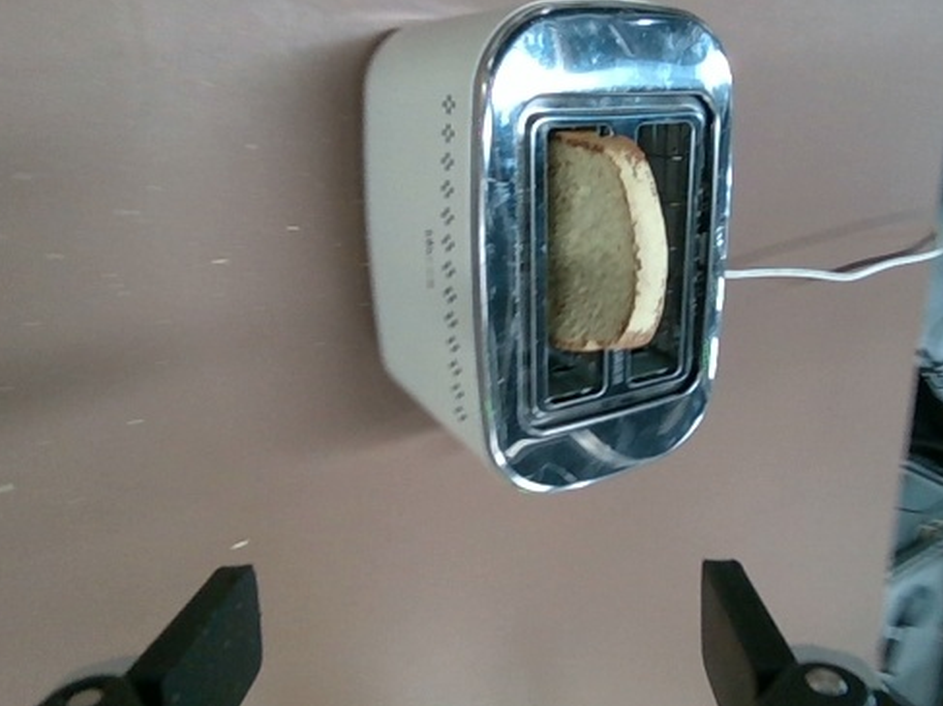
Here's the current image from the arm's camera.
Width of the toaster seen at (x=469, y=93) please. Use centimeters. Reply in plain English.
About 21.8 centimetres across.
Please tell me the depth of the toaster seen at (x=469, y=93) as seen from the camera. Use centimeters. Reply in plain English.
32.9 centimetres.
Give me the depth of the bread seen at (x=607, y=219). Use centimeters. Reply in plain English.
I'd estimate 34.4 centimetres.
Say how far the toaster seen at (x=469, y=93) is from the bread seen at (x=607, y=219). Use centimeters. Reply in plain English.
Approximately 8.3 centimetres.
